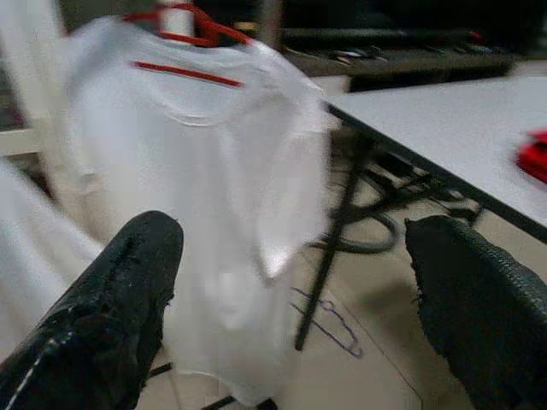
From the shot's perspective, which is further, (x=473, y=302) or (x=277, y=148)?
(x=277, y=148)

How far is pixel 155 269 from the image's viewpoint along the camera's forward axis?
77 mm

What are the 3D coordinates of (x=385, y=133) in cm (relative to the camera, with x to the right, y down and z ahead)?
(16.8, -10.1, 51.9)

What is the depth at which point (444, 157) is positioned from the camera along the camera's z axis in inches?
18.78

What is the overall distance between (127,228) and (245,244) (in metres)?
0.426

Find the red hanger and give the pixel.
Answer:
[185, 35]

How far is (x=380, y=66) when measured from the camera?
1.052 meters

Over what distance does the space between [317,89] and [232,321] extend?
420 mm

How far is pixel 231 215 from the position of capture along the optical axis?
484 millimetres

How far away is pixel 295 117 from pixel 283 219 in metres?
0.130

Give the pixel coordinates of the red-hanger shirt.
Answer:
(197, 197)

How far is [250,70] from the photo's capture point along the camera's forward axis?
1.234 feet

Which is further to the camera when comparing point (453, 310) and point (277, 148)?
point (277, 148)

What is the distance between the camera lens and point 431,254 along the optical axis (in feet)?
0.291

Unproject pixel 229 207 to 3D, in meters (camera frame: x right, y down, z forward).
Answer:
(-0.061, 0.008, 0.479)

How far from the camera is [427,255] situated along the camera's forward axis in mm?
90

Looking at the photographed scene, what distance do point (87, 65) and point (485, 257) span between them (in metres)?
0.468

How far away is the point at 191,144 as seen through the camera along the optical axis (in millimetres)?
442

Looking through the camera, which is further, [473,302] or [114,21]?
[114,21]
